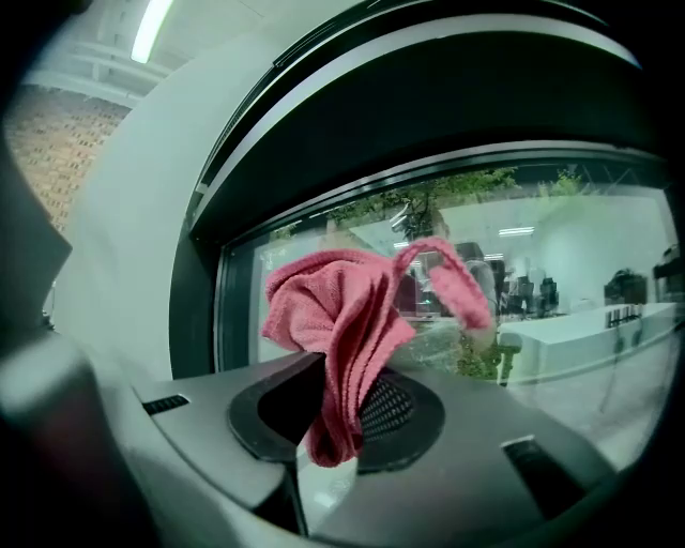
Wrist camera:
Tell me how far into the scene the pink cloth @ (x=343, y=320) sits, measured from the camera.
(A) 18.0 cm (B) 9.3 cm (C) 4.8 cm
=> (B)
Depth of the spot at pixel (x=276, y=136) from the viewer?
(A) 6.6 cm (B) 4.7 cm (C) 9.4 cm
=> (C)
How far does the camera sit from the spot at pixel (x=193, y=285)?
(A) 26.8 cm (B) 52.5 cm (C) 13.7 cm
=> (A)
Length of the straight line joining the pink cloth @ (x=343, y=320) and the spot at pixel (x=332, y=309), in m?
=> 0.011 m
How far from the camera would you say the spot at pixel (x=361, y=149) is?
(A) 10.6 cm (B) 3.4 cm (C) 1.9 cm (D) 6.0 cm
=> (A)
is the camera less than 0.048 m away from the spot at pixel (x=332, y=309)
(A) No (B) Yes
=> (A)
